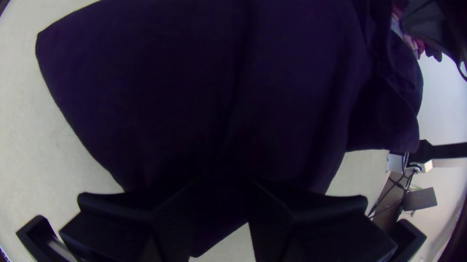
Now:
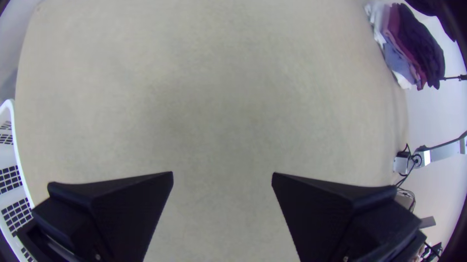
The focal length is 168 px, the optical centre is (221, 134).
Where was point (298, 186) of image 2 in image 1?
on the gripper
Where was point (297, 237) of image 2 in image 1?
on the gripper
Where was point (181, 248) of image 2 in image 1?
out of view
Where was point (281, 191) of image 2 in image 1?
on the gripper
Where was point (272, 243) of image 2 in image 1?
out of view
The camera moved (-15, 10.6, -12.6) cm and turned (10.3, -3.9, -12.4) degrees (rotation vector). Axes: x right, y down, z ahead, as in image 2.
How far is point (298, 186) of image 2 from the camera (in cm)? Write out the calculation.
Same point in image 1: it moves with the camera, so can't triangulate
Depth ≈ 7.6 cm
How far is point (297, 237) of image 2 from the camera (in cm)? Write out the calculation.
Same point in image 1: it moves with the camera, so can't triangulate
Depth ≈ 7.1 cm
